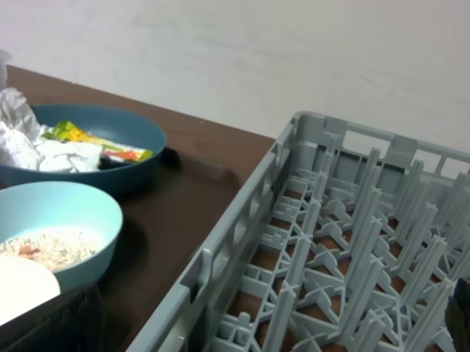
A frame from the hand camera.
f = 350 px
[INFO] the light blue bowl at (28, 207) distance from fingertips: 30.3 centimeters
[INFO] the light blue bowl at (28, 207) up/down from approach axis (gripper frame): down: 7.7 centimeters
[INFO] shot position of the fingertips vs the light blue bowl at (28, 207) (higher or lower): lower
